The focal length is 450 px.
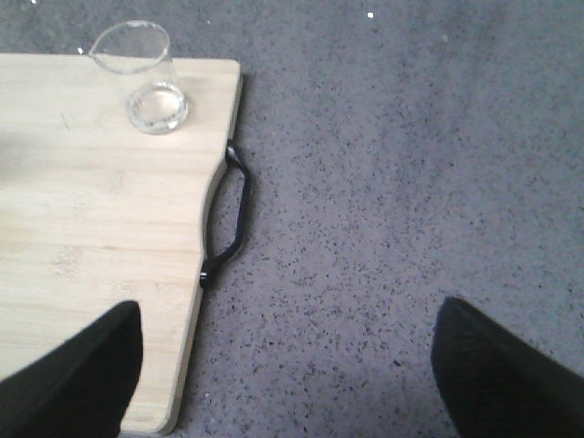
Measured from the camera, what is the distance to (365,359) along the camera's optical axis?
256 mm

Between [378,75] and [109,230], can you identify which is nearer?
[109,230]

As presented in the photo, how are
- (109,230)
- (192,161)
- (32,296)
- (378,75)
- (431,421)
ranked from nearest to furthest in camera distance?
(431,421), (32,296), (109,230), (192,161), (378,75)

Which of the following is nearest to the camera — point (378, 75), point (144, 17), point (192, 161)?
point (192, 161)

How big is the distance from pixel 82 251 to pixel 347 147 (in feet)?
0.646

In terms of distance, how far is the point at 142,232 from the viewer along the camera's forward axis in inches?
11.20

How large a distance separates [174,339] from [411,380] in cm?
13.3

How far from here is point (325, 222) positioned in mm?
306

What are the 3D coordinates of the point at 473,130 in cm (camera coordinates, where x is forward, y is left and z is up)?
(34.8, -13.7, 6.1)

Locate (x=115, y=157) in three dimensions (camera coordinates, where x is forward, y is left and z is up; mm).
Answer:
(319, 128, 37)

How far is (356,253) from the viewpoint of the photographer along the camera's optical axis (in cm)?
29.3

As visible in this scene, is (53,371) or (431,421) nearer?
(53,371)

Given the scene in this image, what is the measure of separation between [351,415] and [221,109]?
229 millimetres

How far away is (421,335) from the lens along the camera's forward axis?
0.263m

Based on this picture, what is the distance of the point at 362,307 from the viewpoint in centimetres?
27.3

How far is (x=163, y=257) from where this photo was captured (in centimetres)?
27.4

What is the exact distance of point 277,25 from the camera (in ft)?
1.394

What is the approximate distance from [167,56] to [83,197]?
4.31 inches

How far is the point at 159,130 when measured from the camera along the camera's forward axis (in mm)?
330

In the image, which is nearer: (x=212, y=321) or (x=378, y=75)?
(x=212, y=321)

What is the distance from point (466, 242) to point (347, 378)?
0.119m

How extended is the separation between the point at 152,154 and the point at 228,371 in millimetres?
160

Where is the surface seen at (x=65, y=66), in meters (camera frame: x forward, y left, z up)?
(0.374, 0.191, 0.119)
